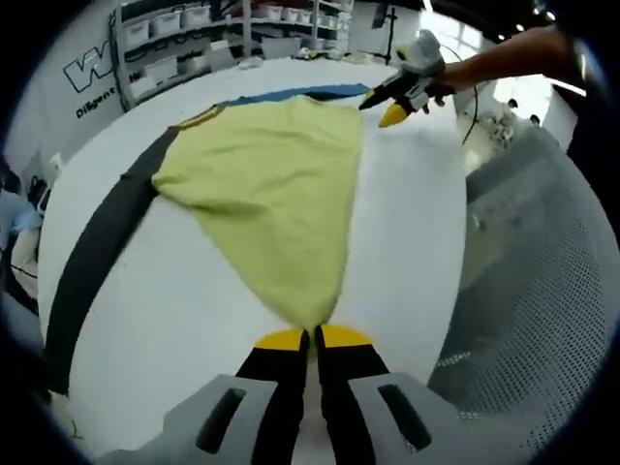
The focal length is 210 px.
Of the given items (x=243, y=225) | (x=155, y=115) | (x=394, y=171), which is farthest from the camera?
(x=155, y=115)

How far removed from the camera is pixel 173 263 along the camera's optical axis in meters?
0.14

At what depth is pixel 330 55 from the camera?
3.422ft

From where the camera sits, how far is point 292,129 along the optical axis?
27.6cm

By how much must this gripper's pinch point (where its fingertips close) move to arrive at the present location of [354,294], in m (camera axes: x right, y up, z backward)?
(0.031, 0.006, -0.016)

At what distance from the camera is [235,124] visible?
28.6 centimetres

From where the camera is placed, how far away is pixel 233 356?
0.11m

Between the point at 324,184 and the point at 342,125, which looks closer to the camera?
the point at 324,184

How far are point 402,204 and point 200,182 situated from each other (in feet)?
0.71

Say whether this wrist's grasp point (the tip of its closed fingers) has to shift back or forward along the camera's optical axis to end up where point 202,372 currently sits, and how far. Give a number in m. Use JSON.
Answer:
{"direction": "back", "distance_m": 0.027}

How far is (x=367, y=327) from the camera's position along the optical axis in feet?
0.41

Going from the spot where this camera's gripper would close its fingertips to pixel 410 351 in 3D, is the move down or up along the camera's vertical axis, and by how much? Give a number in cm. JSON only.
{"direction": "down", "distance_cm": 3.4}

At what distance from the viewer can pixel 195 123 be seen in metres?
0.29

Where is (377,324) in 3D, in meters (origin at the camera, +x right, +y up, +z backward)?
(0.044, -0.064, -0.128)

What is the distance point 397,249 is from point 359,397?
13.8cm

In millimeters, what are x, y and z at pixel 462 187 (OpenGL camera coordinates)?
(215, 64, -236)

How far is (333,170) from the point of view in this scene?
0.719 ft

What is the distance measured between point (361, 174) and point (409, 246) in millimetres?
99

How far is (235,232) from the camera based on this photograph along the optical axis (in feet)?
0.53

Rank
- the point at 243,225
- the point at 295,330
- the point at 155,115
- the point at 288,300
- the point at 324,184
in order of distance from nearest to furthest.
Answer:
1. the point at 295,330
2. the point at 288,300
3. the point at 243,225
4. the point at 324,184
5. the point at 155,115

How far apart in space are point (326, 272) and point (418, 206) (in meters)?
0.13

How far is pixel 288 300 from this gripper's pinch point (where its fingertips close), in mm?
18

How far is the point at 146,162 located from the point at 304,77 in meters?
0.57

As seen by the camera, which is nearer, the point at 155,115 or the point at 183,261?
the point at 183,261

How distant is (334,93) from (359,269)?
16.37 inches

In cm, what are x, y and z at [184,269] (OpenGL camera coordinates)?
(-10.4, -3.0, -14.0)

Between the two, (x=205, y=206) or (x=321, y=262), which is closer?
(x=321, y=262)
